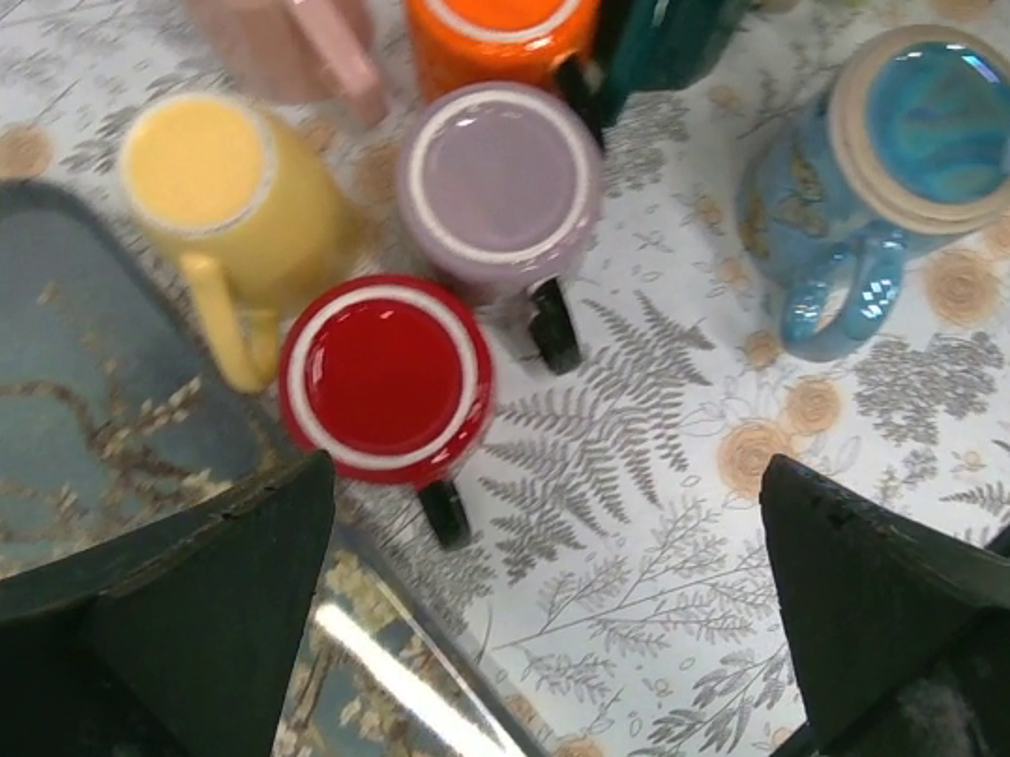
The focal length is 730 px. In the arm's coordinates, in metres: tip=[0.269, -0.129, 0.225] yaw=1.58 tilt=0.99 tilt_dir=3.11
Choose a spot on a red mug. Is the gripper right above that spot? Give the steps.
Red mug: pixel (388, 370)
Where the gripper would land: (514, 470)
Gap right in the picture: about -0.051 m
Gap up in the picture: about 0.036 m
Picture right, in the arm's axes = (cos(yaw), sin(yaw)) = (cos(1.58), sin(1.58)) = (-0.009, 1.000)
Picture up, in the arm's axes = (-sin(yaw), cos(yaw)) = (-1.000, -0.009)
Move = gap right * picture right + gap up * picture up = -0.051 * (-0.009, 1.000) + 0.036 * (-1.000, -0.009) = (-0.036, -0.051) m
Target = tip + move = (0.269, -0.129) + (-0.036, -0.051) = (0.233, -0.180) m
Distance to move = sqrt((-0.036)^2 + (-0.051)^2) = 0.062 m
Lined up (within 0.02 m)? 0.062 >= 0.02, so no
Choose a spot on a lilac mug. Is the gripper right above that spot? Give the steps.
Lilac mug: pixel (501, 169)
Where the gripper would land: (514, 470)
Gap right in the picture: about -0.010 m
Gap up in the picture: about 0.117 m
Picture right, in the arm's axes = (cos(yaw), sin(yaw)) = (cos(1.58), sin(1.58)) = (-0.009, 1.000)
Picture up, in the arm's axes = (-sin(yaw), cos(yaw)) = (-1.000, -0.009)
Move = gap right * picture right + gap up * picture up = -0.010 * (-0.009, 1.000) + 0.117 * (-1.000, -0.009) = (-0.117, -0.011) m
Target = tip + move = (0.269, -0.129) + (-0.117, -0.011) = (0.152, -0.140) m
Distance to move = sqrt((-0.117)^2 + (-0.011)^2) = 0.118 m
Lined up (within 0.02 m)? 0.118 >= 0.02, so no
